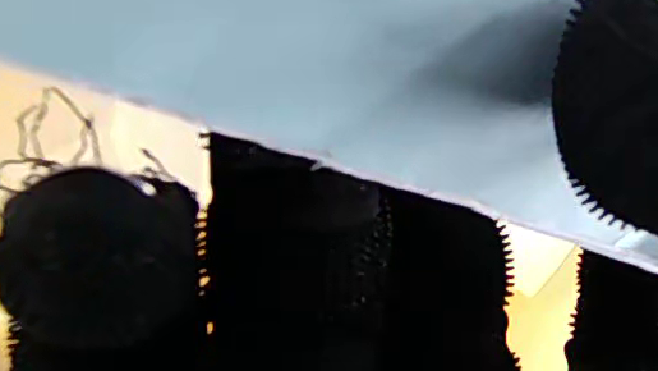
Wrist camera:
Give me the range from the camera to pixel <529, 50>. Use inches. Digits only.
3.7

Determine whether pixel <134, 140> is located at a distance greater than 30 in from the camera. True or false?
false

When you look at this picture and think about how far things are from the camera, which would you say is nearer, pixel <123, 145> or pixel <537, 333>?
pixel <123, 145>

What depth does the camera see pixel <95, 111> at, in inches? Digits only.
18.9

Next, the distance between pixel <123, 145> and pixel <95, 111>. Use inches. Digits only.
1.1

